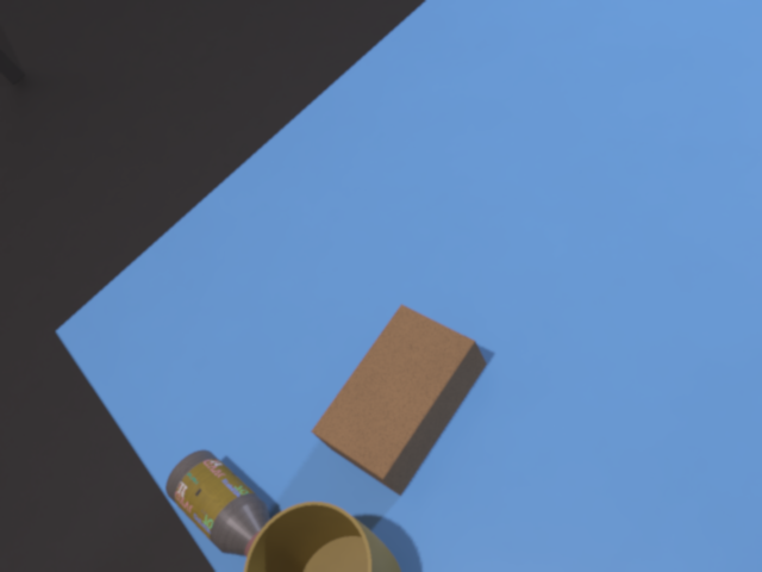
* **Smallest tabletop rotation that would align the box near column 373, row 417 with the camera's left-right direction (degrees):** 53
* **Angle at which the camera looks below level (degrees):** 54
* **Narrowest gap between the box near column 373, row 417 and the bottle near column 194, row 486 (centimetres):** 7
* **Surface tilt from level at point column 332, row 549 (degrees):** 1
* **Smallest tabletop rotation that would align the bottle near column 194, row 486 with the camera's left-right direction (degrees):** 42
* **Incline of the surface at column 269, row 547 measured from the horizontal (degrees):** 90
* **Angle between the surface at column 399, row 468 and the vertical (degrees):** 0
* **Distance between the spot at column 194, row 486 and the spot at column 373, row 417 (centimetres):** 17
